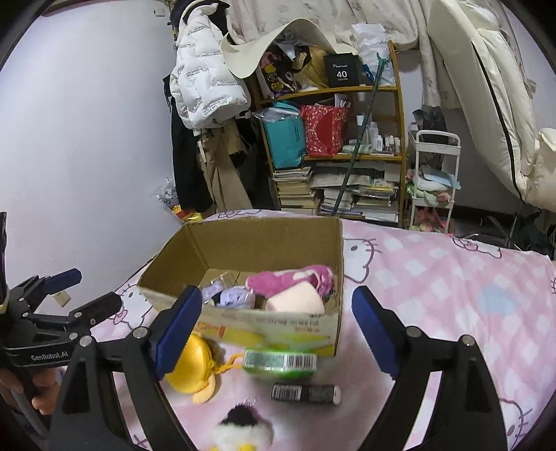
Operator: From this vantage point, how far off is the cream plush seen at (295,300) (meters)?
Robot: 0.216 m.
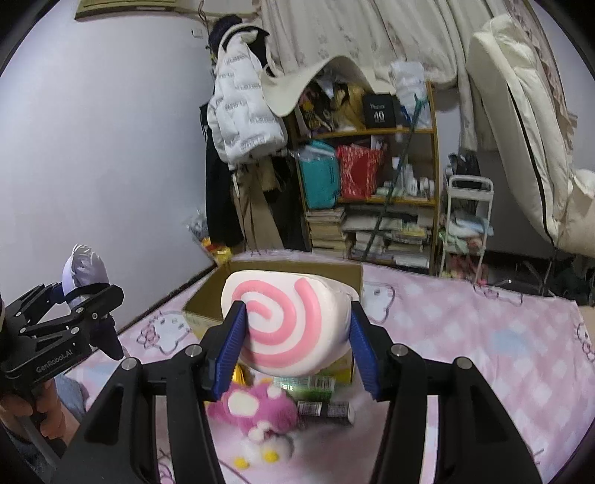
Operator: From this vantage point, how far off is the pink plush seen at (257,417) (meters)?
Robot: 0.197 m.
